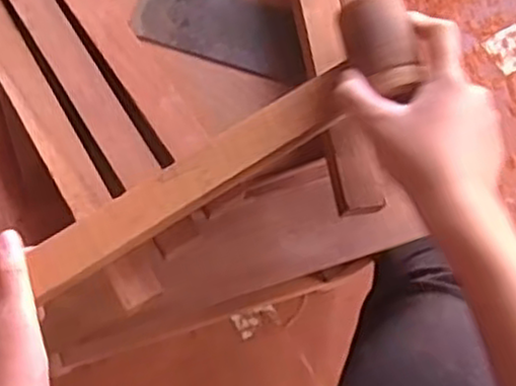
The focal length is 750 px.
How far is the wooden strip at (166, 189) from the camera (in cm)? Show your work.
Edge pixels: (31, 284), (336, 98)
Actual size: about 25.0 cm
Apparent size = sqrt((336 - 31)^2 + (284 - 98)^2) = 357 px
Distance from the camera = focal length * actual size / apparent size = 750 * 25.0 / 357 = 52.5 cm
